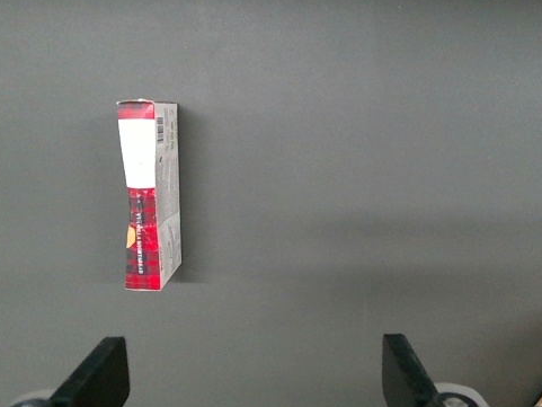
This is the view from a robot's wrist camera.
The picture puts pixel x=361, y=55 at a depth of 20 inches.
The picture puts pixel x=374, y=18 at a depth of 20 inches.
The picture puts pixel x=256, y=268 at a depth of 22 inches.
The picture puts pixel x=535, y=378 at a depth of 23 inches.
